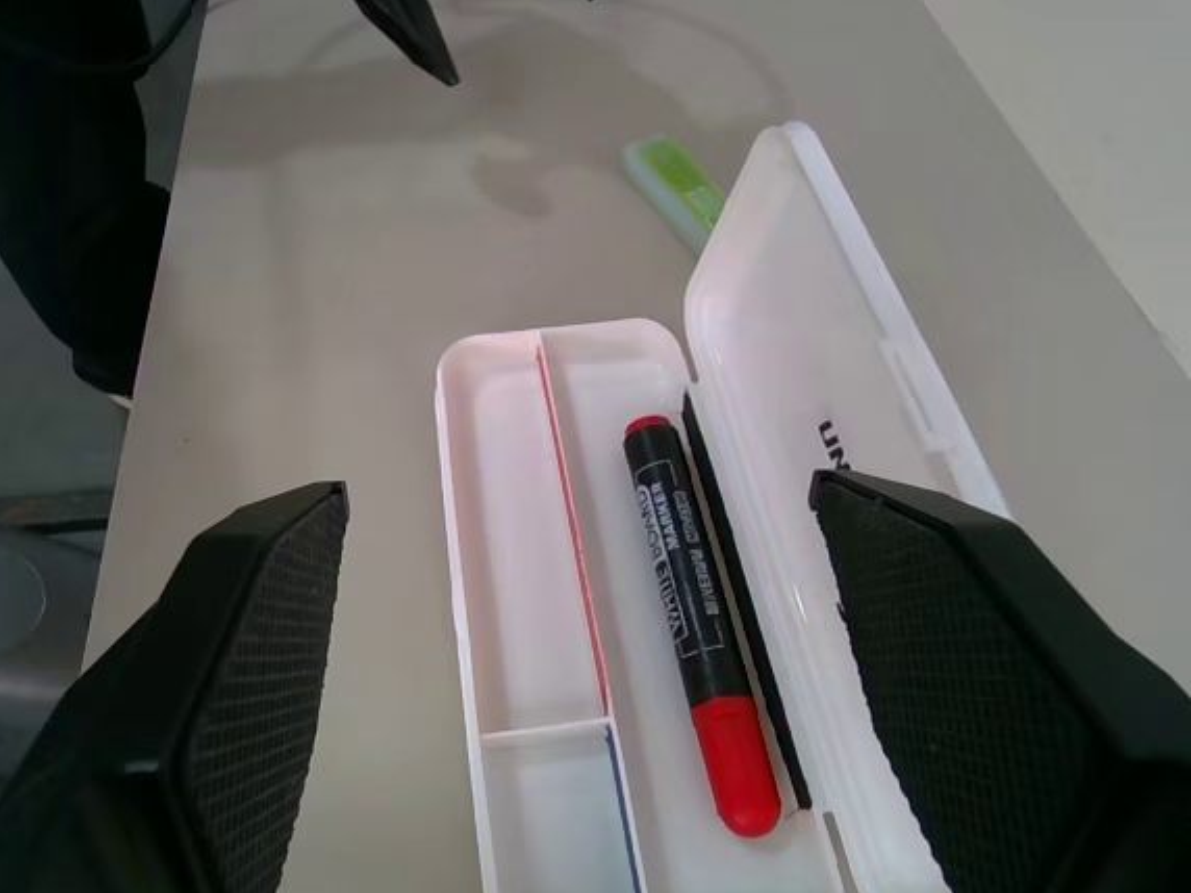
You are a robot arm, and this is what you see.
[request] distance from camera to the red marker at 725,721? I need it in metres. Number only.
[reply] 0.218
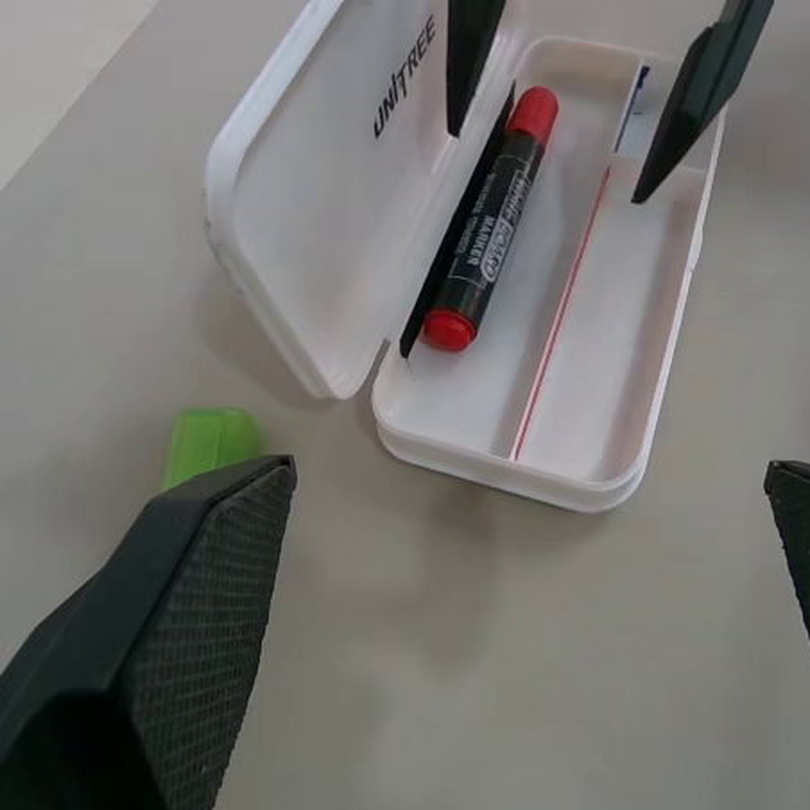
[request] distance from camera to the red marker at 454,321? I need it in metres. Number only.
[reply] 0.231
